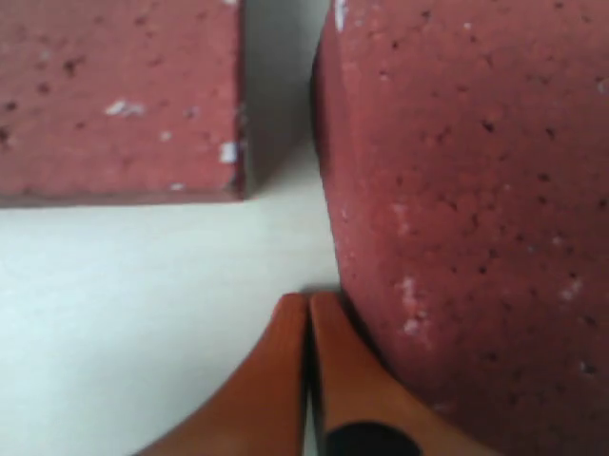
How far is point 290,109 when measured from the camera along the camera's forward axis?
12.8 centimetres

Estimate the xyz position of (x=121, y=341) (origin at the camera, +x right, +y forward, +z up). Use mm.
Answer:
(-47, 121, -35)

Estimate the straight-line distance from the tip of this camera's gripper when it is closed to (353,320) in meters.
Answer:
0.014

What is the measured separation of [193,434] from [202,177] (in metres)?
0.037

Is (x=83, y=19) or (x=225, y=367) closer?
(x=83, y=19)

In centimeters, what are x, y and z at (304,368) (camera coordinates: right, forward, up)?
(0.0, 9.0, -3.1)

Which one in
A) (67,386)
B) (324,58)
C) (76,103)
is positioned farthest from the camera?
(67,386)

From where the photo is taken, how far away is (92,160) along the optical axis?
0.073 meters

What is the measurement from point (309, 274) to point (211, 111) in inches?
2.48

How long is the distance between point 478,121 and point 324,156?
44 mm

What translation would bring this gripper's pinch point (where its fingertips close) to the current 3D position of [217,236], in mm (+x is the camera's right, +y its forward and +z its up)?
(-24, 5, 24)

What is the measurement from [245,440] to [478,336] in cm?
4.0

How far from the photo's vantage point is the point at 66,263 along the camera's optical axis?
0.396ft

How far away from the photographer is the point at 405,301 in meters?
0.077

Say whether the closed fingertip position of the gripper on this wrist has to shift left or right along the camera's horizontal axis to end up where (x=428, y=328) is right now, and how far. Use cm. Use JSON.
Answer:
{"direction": "right", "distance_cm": 1.9}

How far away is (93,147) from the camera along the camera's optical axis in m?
0.073

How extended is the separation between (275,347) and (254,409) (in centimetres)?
2.0

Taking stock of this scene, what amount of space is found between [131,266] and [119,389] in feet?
0.102

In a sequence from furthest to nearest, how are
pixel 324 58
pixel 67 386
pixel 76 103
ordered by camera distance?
pixel 67 386 > pixel 324 58 > pixel 76 103

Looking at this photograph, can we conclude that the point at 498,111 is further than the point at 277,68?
No

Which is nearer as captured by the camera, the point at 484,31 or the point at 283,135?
the point at 484,31

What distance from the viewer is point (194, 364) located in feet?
0.401

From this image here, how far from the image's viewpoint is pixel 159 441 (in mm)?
61

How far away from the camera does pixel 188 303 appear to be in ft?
0.403

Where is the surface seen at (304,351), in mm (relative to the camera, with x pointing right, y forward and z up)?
(0, 91, -28)

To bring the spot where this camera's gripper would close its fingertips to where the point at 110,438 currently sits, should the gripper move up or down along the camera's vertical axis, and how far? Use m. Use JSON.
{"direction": "down", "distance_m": 0.027}

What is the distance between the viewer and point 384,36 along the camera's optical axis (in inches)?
3.04
